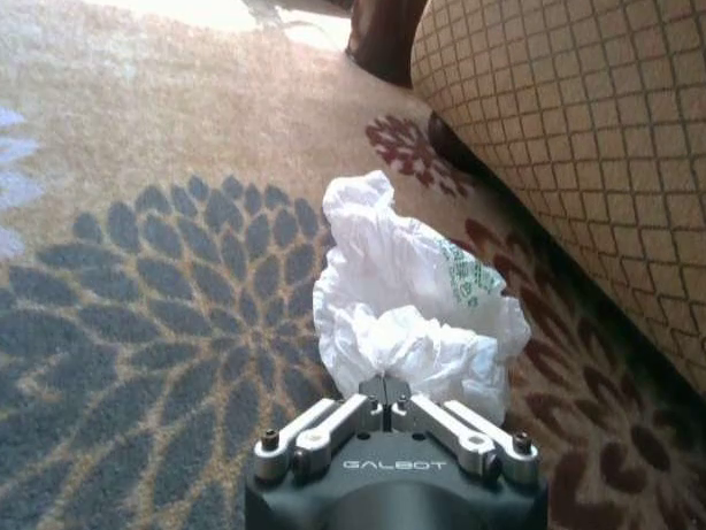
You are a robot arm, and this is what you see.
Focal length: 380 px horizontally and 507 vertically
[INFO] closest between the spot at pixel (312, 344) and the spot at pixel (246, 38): spot at pixel (312, 344)
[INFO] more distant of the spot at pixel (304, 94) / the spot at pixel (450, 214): spot at pixel (304, 94)
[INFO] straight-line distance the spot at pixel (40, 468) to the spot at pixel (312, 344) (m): 0.183
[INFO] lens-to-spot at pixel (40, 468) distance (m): 0.217
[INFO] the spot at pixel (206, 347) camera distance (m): 0.295
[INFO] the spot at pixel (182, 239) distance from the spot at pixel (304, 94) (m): 0.373
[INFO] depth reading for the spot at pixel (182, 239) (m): 0.359
